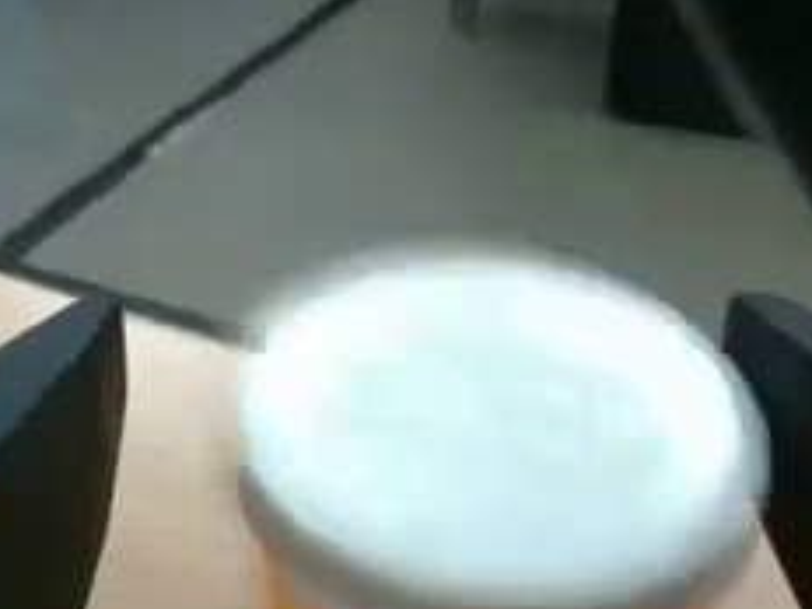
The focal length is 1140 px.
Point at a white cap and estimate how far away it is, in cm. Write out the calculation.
Position in the image: (498, 470)
Endpoints: (243, 460), (764, 460)
Size in pixels = 764 − 243 = 521 px
Real size ≈ 4.2 cm
Distance from the camera = focal length × real size / size in pixels = 1140 × 4.2 / 521 = 9.2 cm
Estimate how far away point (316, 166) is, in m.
2.30
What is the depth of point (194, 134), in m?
2.42
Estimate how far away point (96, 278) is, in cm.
193.4
